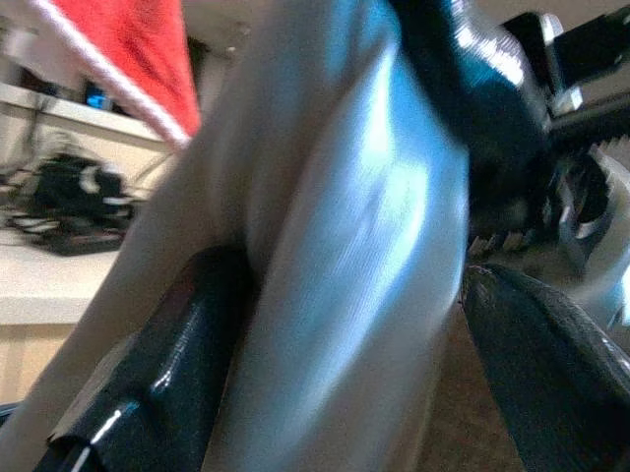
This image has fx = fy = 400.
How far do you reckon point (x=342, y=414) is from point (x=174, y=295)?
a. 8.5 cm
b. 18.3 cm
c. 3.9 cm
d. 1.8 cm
c

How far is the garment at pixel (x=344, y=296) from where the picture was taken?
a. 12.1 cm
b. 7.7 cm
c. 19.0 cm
b

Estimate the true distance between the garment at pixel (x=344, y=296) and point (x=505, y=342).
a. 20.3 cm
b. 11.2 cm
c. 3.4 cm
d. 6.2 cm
c

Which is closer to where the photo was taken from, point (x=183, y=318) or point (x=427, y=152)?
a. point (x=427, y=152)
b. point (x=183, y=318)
b

